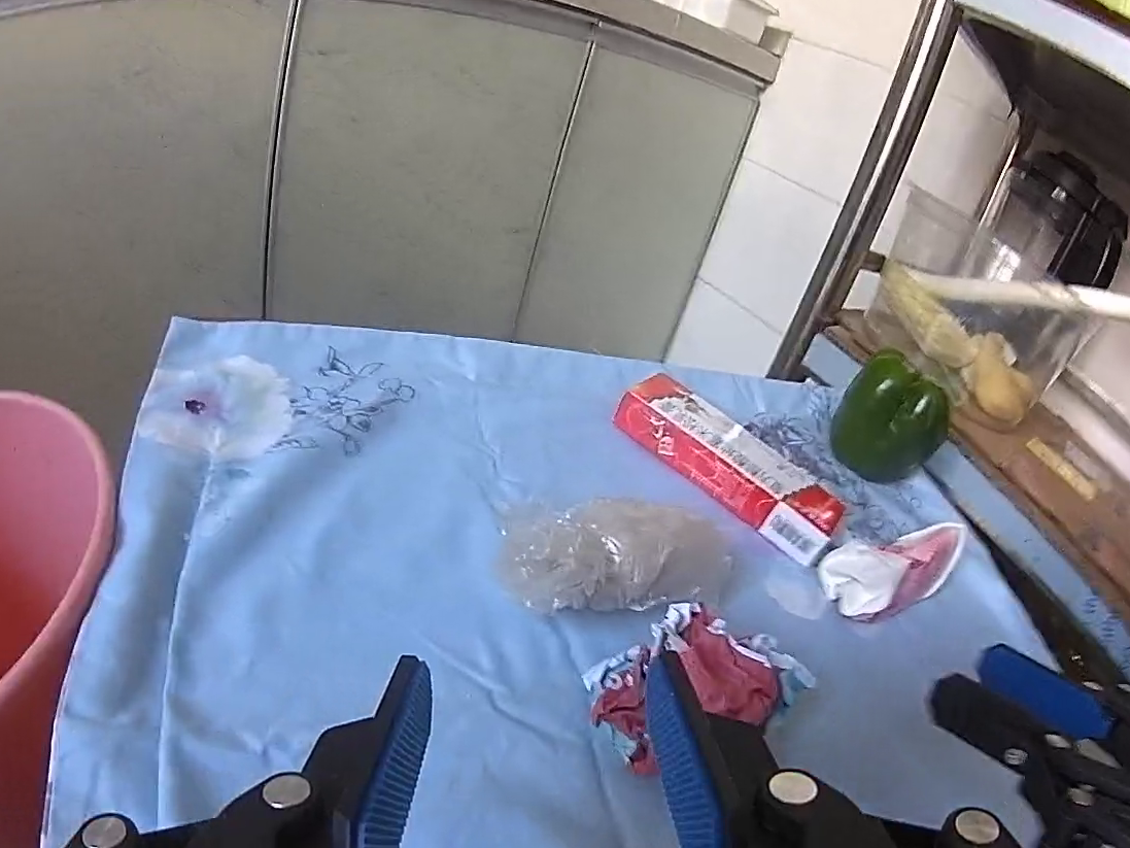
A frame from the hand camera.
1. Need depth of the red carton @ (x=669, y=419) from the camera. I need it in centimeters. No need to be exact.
The depth is 34 cm.
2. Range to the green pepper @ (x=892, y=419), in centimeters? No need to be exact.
I'd estimate 37 cm.
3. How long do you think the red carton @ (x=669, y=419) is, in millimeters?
I'd say 136 mm.
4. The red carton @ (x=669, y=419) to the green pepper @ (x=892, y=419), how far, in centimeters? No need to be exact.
The distance is about 16 cm.
